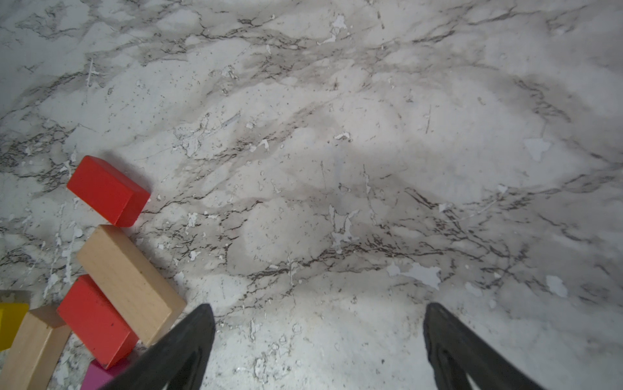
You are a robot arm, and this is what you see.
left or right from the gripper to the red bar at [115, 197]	Left.
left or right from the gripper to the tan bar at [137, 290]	Left.
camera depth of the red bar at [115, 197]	17 cm.
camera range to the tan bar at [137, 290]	16 cm.
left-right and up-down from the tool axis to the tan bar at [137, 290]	Left 13 cm, down 4 cm.
